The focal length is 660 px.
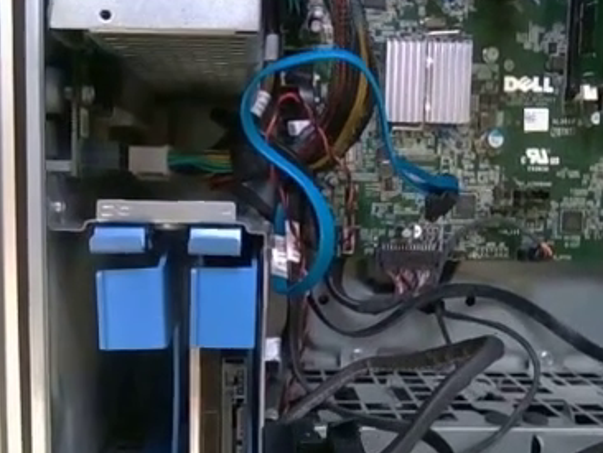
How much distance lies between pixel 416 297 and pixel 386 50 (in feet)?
0.414

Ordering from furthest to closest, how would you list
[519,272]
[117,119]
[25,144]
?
1. [519,272]
2. [117,119]
3. [25,144]

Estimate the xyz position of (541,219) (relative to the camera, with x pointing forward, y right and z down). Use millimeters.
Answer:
(355, 127, -3)

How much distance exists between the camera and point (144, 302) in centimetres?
20.4

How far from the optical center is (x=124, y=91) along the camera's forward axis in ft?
0.795

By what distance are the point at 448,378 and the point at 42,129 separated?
0.221 metres

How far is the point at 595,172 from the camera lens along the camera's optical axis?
1.168 feet

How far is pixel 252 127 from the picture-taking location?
0.802 feet

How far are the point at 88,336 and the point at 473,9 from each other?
24.8cm

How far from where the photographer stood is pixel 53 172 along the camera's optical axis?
20.3cm

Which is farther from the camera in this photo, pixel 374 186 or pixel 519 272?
pixel 519 272

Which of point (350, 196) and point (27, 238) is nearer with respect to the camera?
point (27, 238)

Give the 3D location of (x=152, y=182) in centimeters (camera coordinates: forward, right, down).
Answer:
(26.3, -6.1, -1.8)

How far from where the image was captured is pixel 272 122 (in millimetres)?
283

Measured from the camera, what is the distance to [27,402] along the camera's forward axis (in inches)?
7.54

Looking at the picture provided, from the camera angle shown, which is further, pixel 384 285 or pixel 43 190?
pixel 384 285

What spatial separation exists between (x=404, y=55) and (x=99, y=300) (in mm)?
206

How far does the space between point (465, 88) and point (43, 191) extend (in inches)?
8.81

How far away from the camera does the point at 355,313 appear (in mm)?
357

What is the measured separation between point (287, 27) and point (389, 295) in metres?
0.146

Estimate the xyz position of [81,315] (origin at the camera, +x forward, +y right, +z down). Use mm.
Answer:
(242, -84, 34)

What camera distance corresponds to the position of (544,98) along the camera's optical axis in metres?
0.350

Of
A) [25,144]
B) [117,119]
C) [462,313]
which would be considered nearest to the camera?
[25,144]
